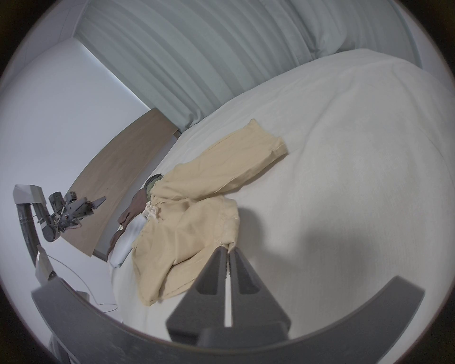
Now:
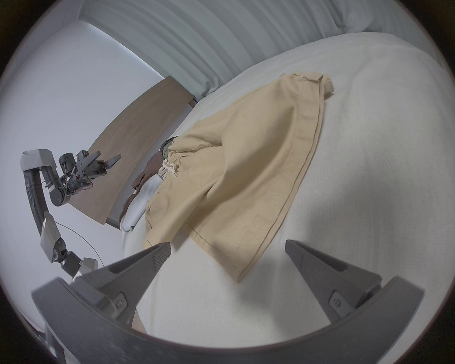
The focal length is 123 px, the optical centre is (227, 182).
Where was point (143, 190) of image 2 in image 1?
[129, 228]
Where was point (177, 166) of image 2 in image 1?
[159, 209]
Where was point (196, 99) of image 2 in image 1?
[180, 130]
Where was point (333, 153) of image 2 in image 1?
[274, 226]
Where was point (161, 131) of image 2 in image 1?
[146, 164]
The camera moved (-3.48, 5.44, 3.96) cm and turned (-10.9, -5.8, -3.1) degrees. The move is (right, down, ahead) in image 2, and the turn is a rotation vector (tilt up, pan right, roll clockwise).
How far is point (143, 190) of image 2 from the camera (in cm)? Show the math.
Match in image 1: (129, 228)
Lens distortion: too large to triangulate
Depth ~ 41.3 cm
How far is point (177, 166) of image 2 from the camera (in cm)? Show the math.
Match in image 1: (159, 209)
Lens distortion: too large to triangulate
Depth ~ 33.6 cm
